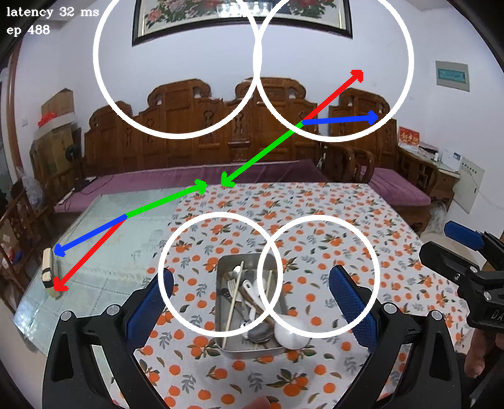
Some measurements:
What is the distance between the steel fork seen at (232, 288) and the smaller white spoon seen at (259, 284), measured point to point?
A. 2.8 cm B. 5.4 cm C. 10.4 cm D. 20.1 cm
B
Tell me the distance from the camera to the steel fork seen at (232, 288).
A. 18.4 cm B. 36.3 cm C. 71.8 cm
B
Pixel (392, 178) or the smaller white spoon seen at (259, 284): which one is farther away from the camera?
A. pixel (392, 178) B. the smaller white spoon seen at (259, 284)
A
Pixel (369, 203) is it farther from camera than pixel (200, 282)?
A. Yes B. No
A
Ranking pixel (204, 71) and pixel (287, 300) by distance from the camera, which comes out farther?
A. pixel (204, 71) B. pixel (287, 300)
A
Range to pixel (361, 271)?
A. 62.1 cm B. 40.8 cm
B
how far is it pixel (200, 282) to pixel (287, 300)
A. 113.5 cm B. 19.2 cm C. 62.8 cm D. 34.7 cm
B
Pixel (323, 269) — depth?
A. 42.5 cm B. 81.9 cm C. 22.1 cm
A
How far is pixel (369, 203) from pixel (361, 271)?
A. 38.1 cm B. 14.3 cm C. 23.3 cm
A
